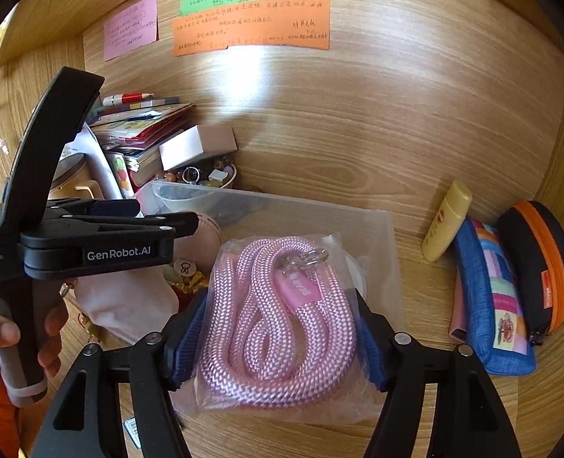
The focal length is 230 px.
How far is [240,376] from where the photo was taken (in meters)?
0.08

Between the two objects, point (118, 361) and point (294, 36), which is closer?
point (118, 361)

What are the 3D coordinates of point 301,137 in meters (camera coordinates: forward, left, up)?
(0.265, -0.024, 0.110)

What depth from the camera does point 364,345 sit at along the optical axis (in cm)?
8.2

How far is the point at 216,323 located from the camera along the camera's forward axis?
3.66 inches

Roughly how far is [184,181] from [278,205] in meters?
0.12

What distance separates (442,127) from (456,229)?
0.375ft

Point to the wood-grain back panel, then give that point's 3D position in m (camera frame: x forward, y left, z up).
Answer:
(374, 109), at (0.216, -0.102, 0.131)

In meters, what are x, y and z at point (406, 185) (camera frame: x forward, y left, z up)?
(0.255, -0.154, 0.055)

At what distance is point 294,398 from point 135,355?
0.198 feet

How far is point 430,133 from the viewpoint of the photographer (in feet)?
0.67

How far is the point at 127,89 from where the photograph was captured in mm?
279

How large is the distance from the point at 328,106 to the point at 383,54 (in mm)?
90

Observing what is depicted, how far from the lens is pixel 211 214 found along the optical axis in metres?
0.24

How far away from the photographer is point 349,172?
0.27 meters

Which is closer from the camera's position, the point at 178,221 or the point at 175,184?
the point at 178,221

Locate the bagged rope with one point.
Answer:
(280, 316)

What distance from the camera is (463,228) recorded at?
209mm

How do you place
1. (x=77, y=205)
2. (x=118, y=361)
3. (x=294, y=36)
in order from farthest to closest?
(x=294, y=36) → (x=77, y=205) → (x=118, y=361)
